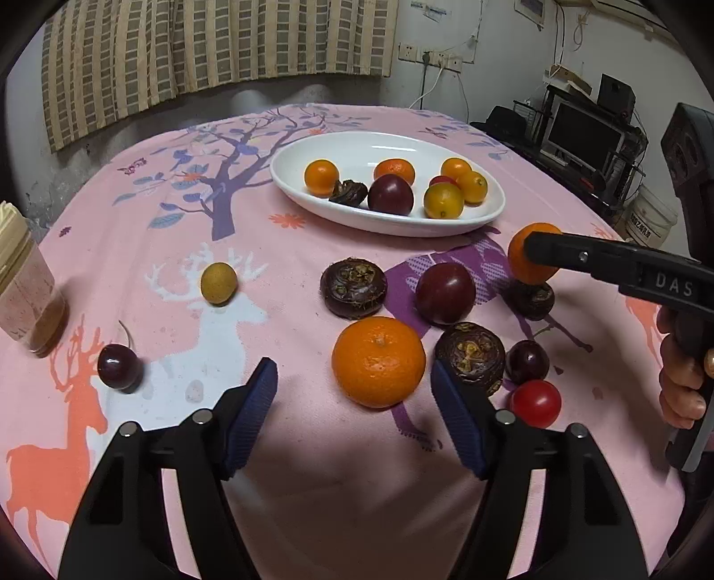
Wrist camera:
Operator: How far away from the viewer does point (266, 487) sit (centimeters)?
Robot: I'd estimate 9.9 cm.
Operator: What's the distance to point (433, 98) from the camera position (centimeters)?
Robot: Maybe 99.4 cm.
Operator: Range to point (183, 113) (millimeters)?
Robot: About 723 mm.
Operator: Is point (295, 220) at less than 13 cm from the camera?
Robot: no
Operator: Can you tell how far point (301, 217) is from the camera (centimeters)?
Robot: 23.8 cm, roughly.
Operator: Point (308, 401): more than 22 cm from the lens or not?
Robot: no
